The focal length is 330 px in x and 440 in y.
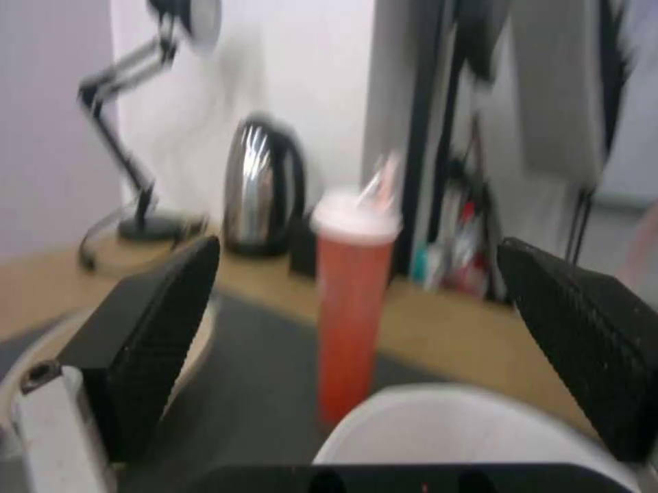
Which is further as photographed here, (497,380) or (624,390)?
(497,380)

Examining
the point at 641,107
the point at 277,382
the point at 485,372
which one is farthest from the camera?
the point at 641,107

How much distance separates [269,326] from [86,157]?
2.878 ft

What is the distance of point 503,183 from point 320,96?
211.2 centimetres

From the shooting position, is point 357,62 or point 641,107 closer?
point 357,62

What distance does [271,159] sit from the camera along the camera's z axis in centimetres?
72.4

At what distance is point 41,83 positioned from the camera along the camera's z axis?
0.895 m

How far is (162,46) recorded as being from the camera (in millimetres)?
703

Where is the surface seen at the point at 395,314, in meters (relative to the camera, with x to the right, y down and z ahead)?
(0.119, 0.094, 0.615)

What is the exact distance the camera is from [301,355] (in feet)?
1.569

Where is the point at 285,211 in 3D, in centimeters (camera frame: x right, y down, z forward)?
(-10.4, -6.0, 76.3)

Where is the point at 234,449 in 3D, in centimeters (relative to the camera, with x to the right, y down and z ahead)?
(-9.8, 15.4, 33.6)

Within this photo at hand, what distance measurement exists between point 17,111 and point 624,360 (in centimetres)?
122.9

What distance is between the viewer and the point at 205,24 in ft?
2.239

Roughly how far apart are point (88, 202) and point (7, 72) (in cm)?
31.6

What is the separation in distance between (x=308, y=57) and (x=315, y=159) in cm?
17.4

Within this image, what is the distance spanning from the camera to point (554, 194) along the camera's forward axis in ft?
7.548

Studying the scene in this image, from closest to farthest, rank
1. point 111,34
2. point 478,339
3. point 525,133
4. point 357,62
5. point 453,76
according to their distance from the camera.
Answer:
point 478,339 < point 357,62 < point 111,34 < point 453,76 < point 525,133

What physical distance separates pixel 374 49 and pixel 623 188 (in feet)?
7.379

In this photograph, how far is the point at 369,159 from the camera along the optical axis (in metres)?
0.782

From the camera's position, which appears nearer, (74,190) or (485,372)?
(485,372)

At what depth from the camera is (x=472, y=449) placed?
0.270 metres

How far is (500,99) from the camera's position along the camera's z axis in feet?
7.657
